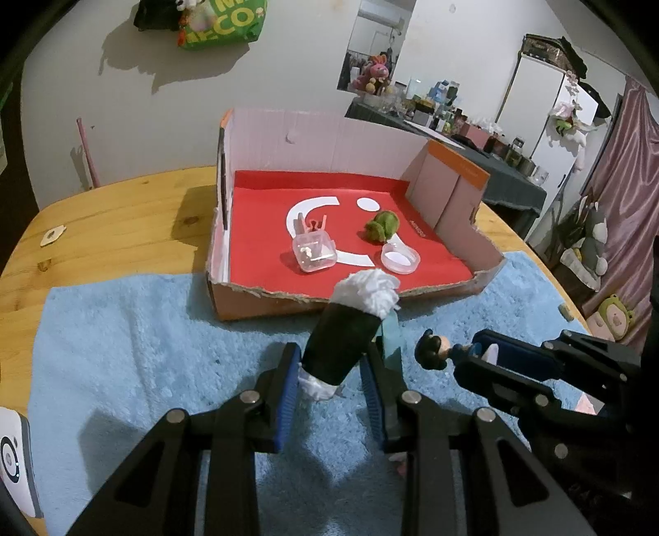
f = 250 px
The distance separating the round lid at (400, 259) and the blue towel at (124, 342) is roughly 26.9 centimetres.
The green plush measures 3.0 centimetres across.
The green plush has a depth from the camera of 26.4 centimetres.
